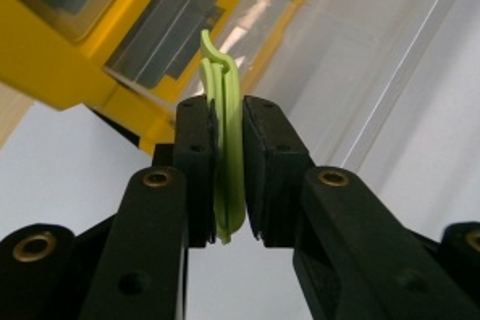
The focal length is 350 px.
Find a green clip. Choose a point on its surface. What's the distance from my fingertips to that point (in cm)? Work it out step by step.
Where the fingertips would meet: pixel (233, 132), depth ~ 11.2 cm
Green clip: pixel (220, 68), depth ~ 9.5 cm
Forward = object depth - fingertip depth = 9.5 - 11.2 = -1.7 cm
Right of the fingertips ~ -0.5 cm
Down from the fingertips ~ -1.7 cm
Straight-line distance = sqrt(forward**2 + right**2 + down**2) = sqrt((-1.7)**2 + (-0.5)**2 + (-1.7)**2) = 2.5 cm
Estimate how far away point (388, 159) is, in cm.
31.0
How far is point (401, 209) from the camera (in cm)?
29.8
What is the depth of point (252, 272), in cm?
31.1
